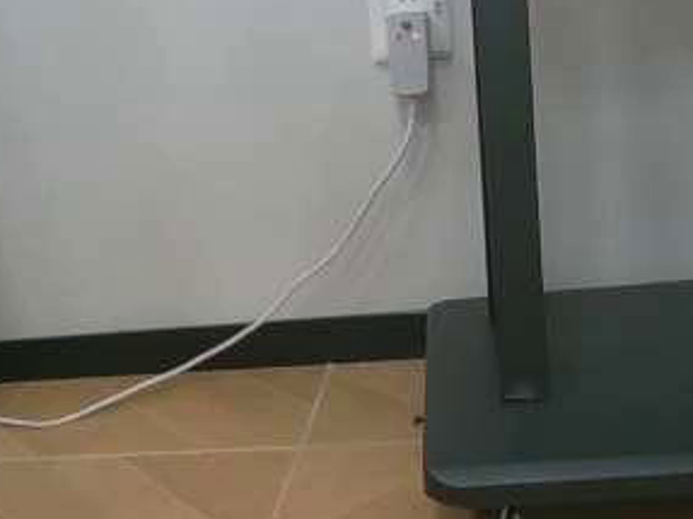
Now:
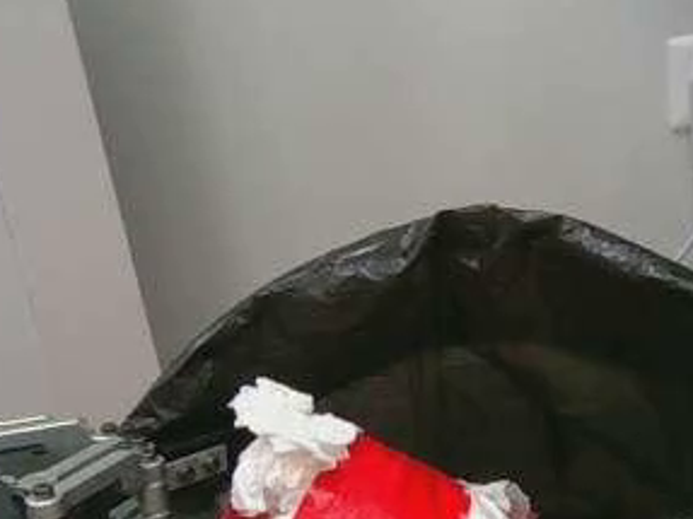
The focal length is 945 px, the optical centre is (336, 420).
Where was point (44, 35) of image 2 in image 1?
out of view
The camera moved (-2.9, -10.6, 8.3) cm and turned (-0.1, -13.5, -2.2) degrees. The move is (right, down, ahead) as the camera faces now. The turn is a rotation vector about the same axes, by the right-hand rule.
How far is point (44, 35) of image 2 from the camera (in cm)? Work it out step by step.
In image 1: out of view, so can't triangulate
Depth by eye ≈ 79.1 cm
